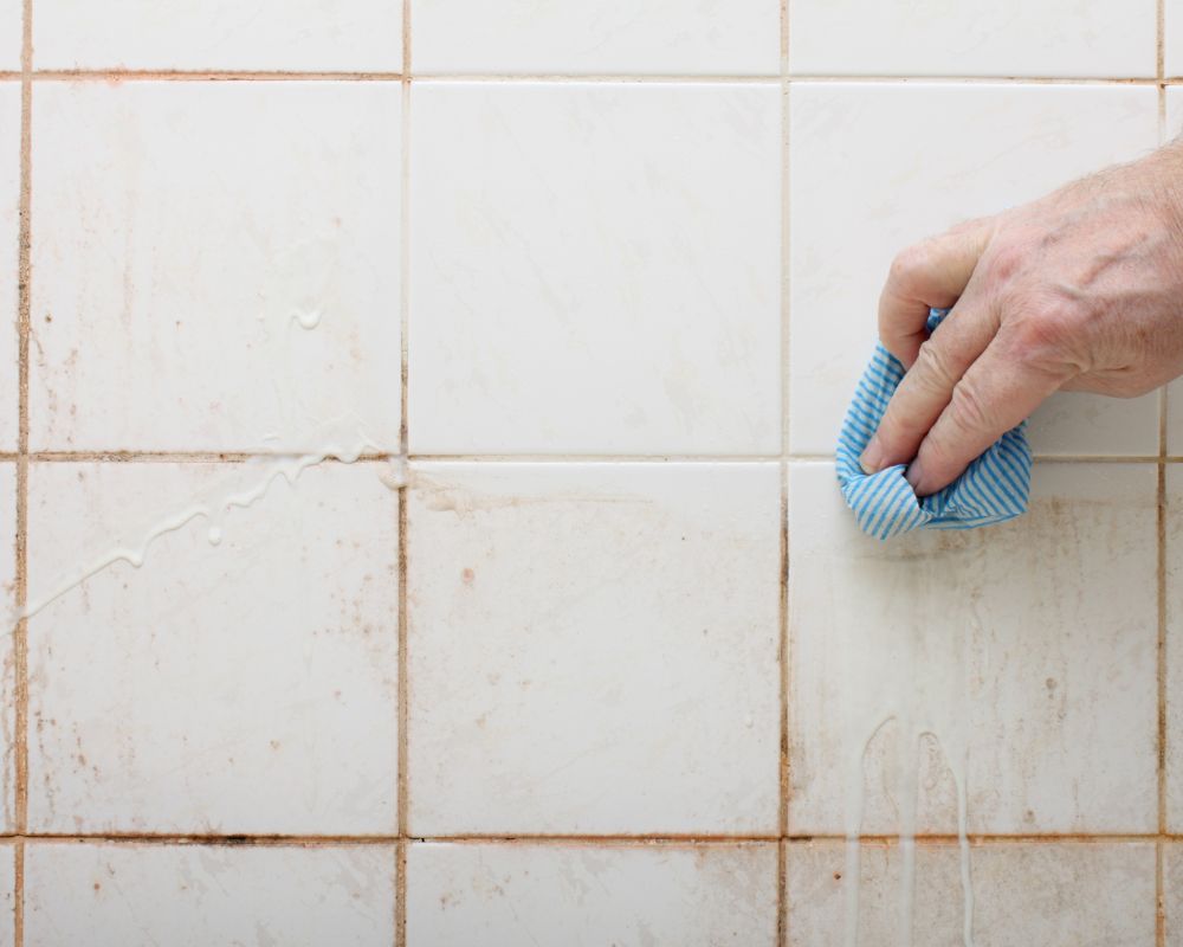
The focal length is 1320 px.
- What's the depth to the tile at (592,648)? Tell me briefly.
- Roughly 537mm from the viewpoint.
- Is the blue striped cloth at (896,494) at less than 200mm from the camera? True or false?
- False.
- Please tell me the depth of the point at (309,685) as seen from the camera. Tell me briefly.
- 539mm.
